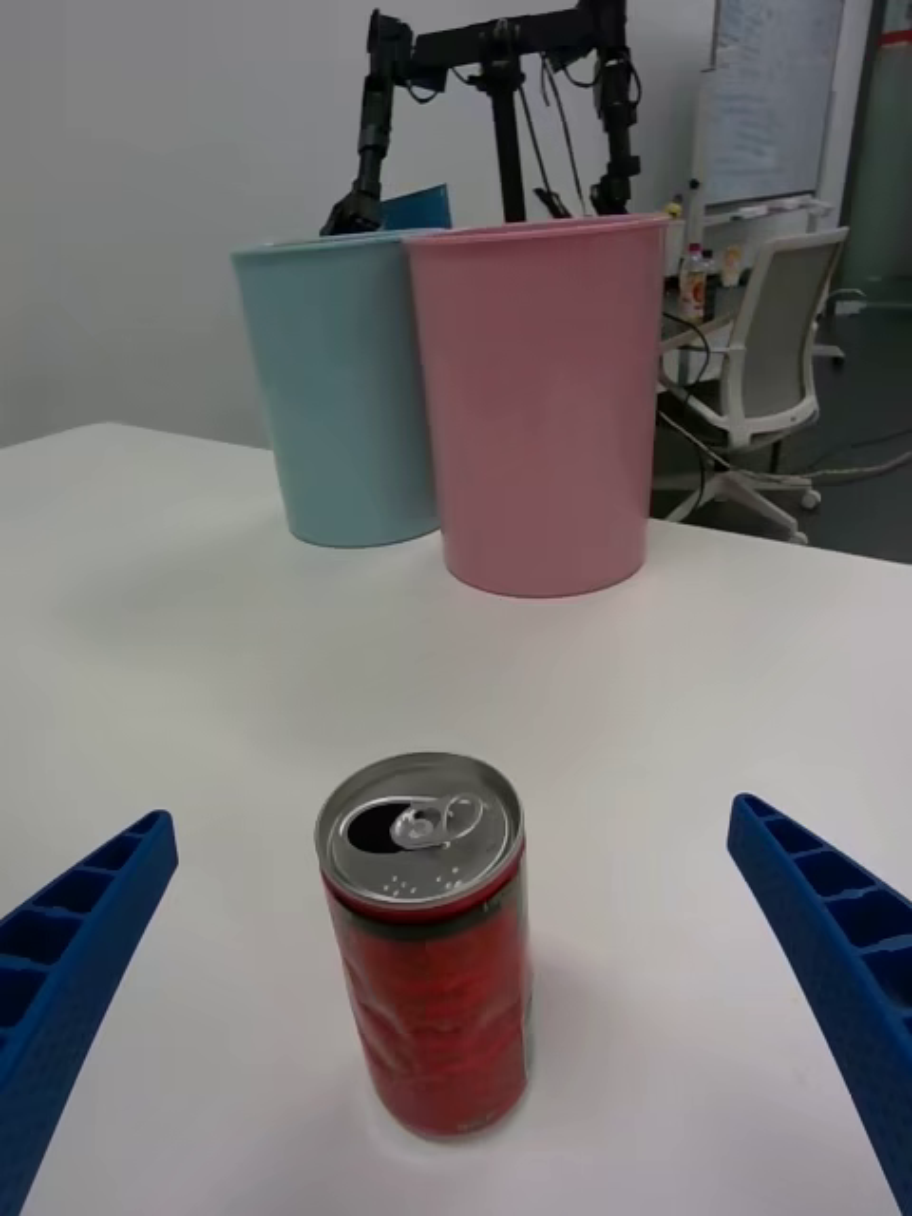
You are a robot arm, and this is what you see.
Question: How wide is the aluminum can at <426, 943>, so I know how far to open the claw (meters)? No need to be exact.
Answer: My estimate is 0.05 m.

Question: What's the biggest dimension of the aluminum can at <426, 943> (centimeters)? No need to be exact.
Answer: It's about 11 cm long.

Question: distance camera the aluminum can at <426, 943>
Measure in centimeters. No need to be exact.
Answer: The aluminum can at <426, 943> sits about 17 cm away.

